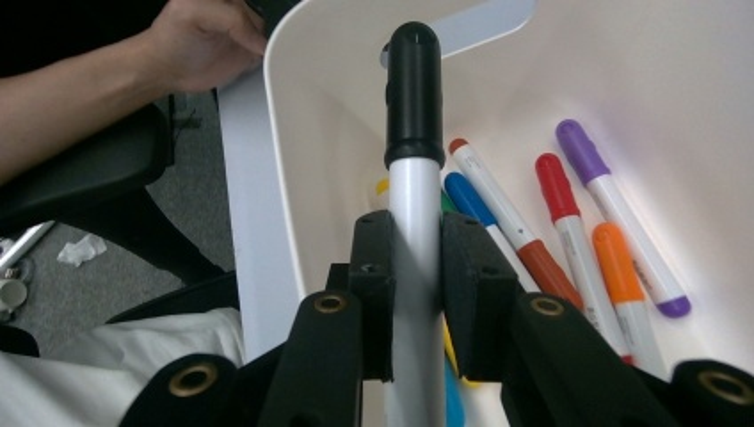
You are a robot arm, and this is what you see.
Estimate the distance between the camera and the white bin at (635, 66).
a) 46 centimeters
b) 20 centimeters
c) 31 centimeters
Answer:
b)
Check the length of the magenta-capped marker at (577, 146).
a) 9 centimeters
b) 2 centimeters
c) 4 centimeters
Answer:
c)
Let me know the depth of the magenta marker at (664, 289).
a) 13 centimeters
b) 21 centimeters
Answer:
b)
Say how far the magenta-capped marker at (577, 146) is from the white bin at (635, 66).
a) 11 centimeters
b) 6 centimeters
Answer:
b)
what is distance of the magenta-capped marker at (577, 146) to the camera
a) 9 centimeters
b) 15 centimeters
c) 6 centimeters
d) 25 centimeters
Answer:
d)
